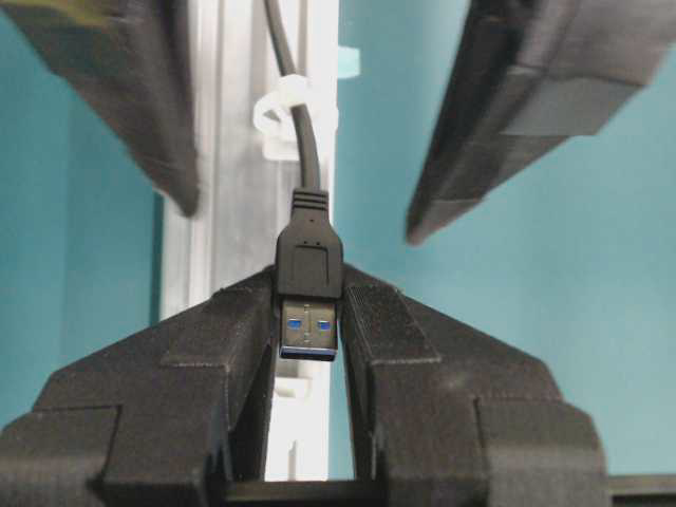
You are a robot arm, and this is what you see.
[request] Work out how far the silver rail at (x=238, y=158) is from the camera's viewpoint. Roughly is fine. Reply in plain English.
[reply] I'd say 24 cm.
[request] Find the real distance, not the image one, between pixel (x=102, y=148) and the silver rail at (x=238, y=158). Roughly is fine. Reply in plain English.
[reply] Roughly 6 cm.
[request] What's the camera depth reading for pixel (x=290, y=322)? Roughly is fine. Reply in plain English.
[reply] Its depth is about 14 cm.
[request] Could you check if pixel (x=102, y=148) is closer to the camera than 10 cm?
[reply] no
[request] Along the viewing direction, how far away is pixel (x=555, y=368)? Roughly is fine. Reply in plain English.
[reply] It's about 26 cm away.
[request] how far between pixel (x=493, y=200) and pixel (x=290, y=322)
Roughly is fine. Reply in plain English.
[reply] They're about 15 cm apart.
